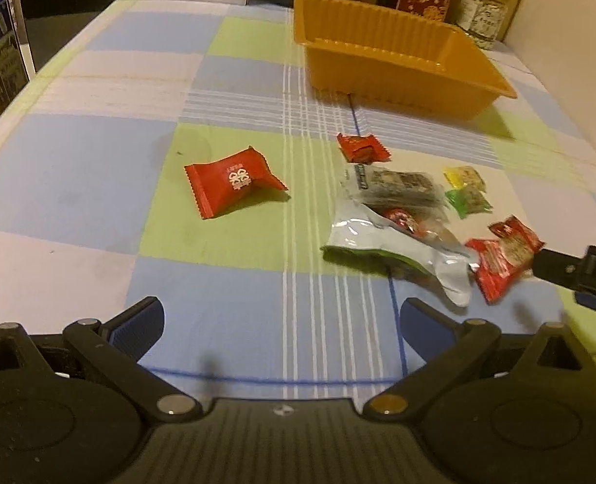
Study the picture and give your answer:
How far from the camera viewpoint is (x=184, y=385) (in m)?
0.18

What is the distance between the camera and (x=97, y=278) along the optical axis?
20.8cm

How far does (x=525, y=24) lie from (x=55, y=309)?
0.95 metres

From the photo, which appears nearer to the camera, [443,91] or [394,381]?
[394,381]

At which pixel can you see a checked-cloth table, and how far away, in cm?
(64,176), 24.8 cm

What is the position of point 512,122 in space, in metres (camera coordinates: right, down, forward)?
(0.309, -0.164, 0.432)

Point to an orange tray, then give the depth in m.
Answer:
(394,65), 0.328 m

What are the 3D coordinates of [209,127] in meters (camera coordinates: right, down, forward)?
(-0.080, -0.104, 0.312)

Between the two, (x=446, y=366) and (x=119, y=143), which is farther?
(x=119, y=143)

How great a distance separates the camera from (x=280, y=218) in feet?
0.87

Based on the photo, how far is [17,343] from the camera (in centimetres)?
6.8

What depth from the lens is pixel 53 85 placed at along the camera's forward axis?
1.032ft

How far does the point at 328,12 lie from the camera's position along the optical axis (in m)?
0.44

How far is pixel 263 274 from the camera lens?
236 mm

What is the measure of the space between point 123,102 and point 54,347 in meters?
0.31

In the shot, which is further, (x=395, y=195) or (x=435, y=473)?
(x=395, y=195)

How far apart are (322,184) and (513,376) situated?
0.24 metres

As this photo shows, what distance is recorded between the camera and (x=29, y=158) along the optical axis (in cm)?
25.0

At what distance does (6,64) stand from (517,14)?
1235 millimetres
